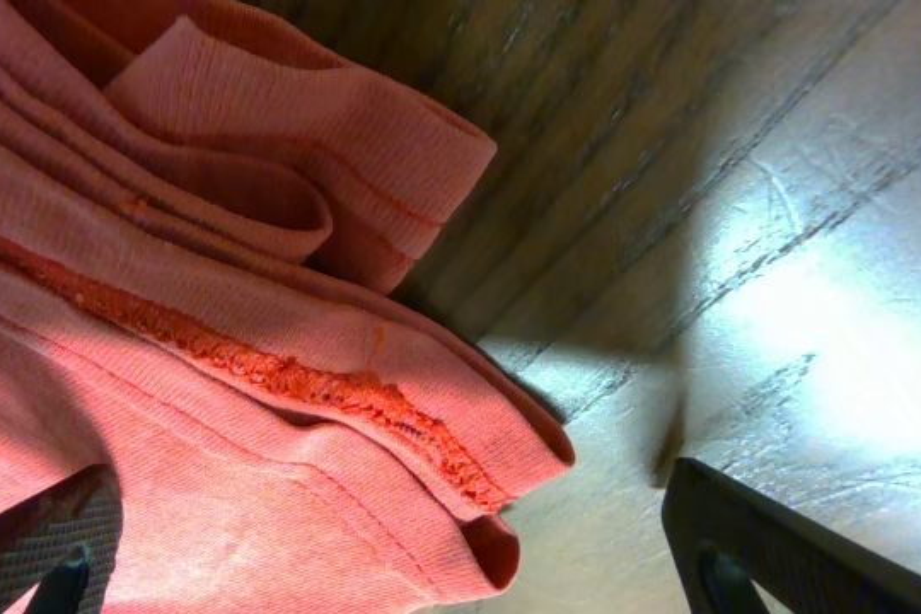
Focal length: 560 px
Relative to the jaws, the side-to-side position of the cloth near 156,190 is 2.4 centimeters to the left.
